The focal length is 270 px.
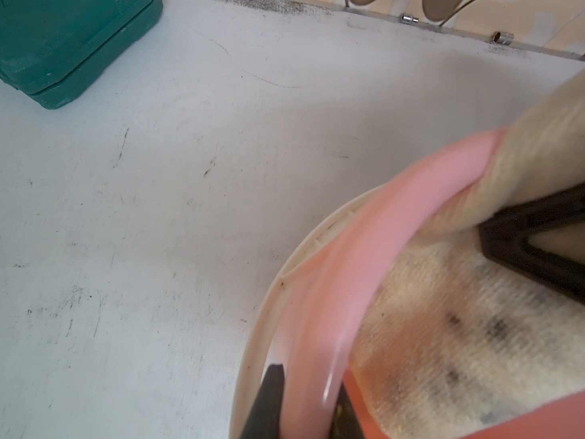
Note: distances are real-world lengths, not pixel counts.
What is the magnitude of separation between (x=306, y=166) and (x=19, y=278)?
0.29m

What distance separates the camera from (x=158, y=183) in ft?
0.96

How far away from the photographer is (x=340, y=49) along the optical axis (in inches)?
14.96

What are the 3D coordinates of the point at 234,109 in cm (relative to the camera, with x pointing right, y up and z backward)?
(-6.9, 12.4, -33.1)

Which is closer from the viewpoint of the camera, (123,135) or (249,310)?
(249,310)

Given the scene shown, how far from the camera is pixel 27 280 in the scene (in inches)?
9.91

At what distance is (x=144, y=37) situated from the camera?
1.141ft

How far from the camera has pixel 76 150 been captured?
29.4cm

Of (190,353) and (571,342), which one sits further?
(190,353)

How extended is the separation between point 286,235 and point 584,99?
0.788ft

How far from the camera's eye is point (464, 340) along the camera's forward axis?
0.338 feet

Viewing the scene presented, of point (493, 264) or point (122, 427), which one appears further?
point (122, 427)

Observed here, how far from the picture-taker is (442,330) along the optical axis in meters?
0.11

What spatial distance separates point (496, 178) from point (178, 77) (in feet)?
1.17

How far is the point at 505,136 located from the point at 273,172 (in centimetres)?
24.7

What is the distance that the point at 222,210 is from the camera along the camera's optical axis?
291 millimetres

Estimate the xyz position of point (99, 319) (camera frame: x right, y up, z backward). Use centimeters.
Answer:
(-17.4, -8.5, -24.8)
